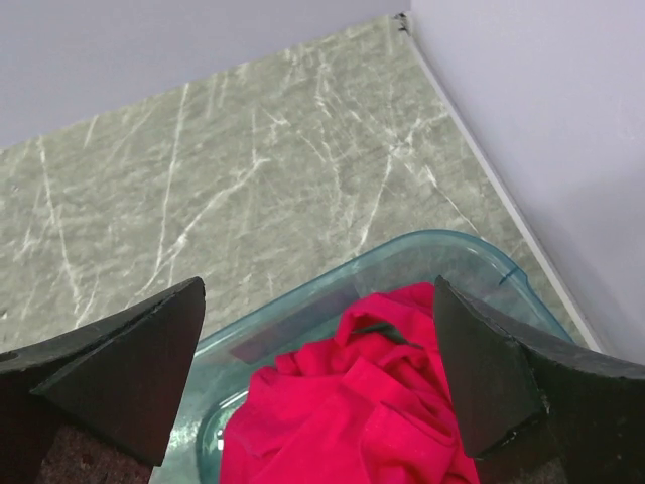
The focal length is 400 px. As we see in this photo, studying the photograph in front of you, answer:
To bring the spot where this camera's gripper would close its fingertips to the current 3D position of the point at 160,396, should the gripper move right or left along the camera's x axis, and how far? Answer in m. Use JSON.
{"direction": "left", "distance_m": 0.043}

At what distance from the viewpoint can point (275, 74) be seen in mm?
582

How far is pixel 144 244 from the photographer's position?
1.603 ft

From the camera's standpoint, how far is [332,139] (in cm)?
51.3

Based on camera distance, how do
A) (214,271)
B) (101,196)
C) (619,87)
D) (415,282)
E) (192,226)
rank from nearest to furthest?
1. (619,87)
2. (415,282)
3. (214,271)
4. (192,226)
5. (101,196)

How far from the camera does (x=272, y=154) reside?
1.699 feet

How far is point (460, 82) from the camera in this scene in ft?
1.669

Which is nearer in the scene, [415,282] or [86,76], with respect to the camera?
[415,282]

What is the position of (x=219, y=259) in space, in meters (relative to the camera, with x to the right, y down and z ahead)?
(-0.130, 0.023, 0.463)

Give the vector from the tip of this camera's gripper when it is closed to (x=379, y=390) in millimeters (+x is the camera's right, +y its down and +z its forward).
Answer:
(44, 102, 167)

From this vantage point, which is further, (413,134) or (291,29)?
(291,29)

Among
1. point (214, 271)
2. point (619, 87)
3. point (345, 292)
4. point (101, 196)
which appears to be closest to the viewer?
point (619, 87)

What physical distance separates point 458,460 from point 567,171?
0.266 m

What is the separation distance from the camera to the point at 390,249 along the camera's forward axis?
13.62 inches

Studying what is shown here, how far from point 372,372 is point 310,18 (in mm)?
505

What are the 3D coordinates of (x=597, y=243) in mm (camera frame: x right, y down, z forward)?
(239, 3, 352)

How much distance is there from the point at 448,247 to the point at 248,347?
7.82 inches

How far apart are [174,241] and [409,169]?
29.8cm

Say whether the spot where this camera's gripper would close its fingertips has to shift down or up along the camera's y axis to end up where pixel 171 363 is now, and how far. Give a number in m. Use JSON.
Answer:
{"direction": "down", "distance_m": 0.019}

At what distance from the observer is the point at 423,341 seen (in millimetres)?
339

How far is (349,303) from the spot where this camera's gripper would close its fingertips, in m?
0.227

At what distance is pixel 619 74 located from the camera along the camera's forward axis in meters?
0.272

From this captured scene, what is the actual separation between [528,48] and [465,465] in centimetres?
35.2

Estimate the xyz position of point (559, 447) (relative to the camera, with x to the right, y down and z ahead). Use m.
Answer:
(0.039, 0.036, 0.067)

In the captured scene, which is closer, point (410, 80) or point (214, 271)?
point (214, 271)

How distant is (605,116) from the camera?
296 mm

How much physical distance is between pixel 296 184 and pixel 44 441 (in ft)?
1.432
